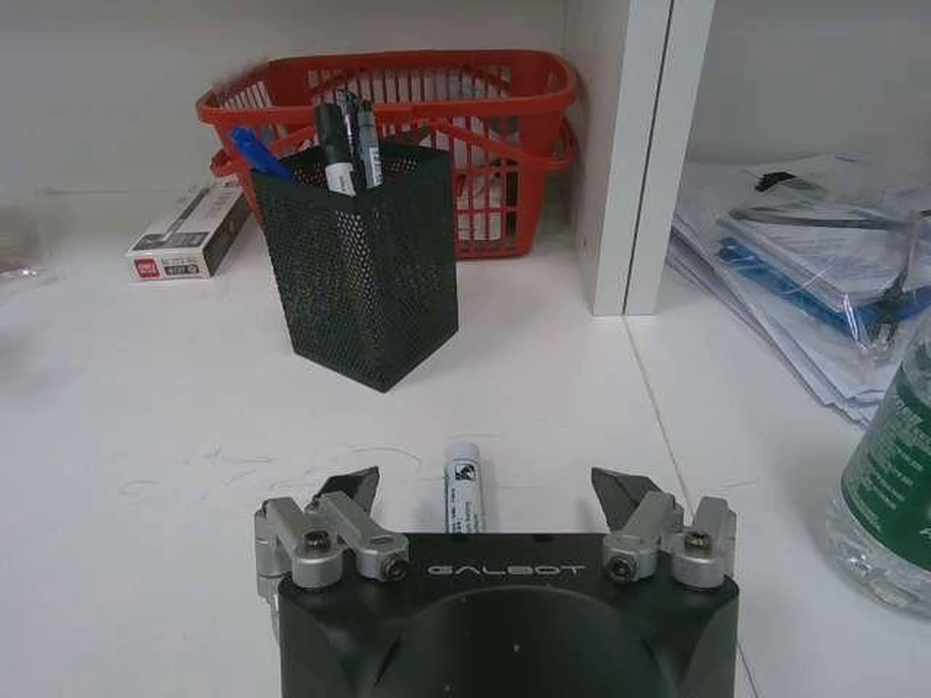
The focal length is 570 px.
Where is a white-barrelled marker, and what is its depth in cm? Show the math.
Position in the image: (463, 487)
Edge pixels: (444, 489), (482, 486)
Span in the image = sqrt((482 - 444)^2 + (489 - 486)^2) = 38 px
Actual span ≈ 1.5 cm
Distance = focal length * actual span / span in the image = 570 * 1.5 / 38 = 22.5 cm
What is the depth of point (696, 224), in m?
0.388
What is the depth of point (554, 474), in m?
0.252
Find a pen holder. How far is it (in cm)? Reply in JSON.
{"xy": [360, 262], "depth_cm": 25.9}
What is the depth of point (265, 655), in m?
0.193
